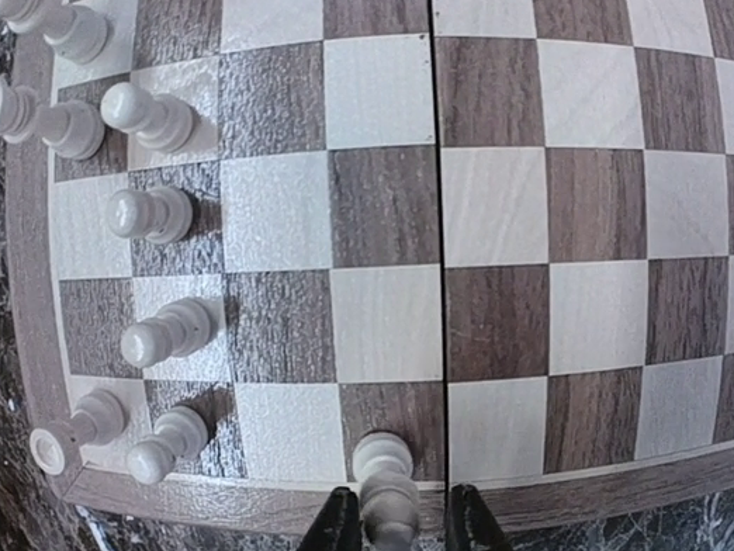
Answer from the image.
Input: The pawn @ <159, 120> sideways from the fingers: how far?
Output: 6.2 cm left
Input: How far ahead of the fingertips, along the gripper's axis, is the pawn @ <159, 120>?
Output: Approx. 5.0 cm
